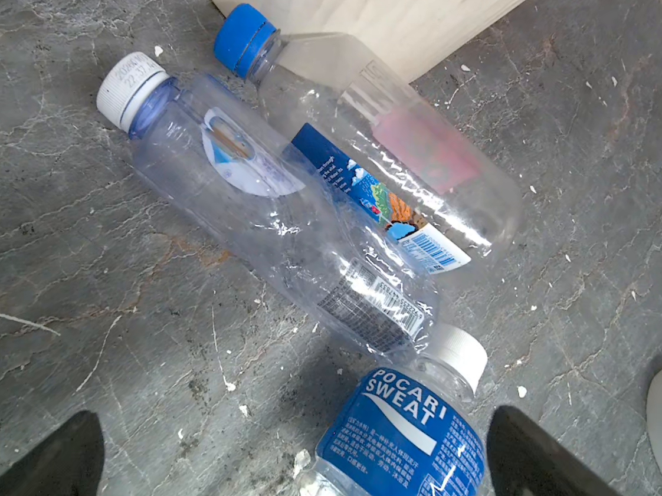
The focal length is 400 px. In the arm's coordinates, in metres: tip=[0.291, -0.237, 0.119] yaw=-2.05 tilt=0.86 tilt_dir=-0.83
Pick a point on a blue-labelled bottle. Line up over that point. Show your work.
Blue-labelled bottle: pixel (399, 463)
Spot straight below the gripper: (211, 397)
Gap right in the picture ≈ 0.064 m
Gap up in the picture ≈ -0.021 m
Picture right, in the arm's axes = (cos(yaw), sin(yaw)) = (cos(-2.05), sin(-2.05)) = (-0.461, -0.887)
Picture up, in the arm's axes = (-sin(yaw), cos(yaw)) = (0.887, -0.461)
Move = gap right × picture right + gap up × picture up = 0.064 × (-0.461, -0.887) + (-0.021) × (0.887, -0.461) = (-0.048, -0.047) m
Target = tip + move = (0.291, -0.237) + (-0.048, -0.047) = (0.243, -0.284) m
Distance to move = √((-0.048)² + (-0.047)²) = 0.067 m
Lined up before the move (within 0.02 m)? 0.067 ≥ 0.02, so no
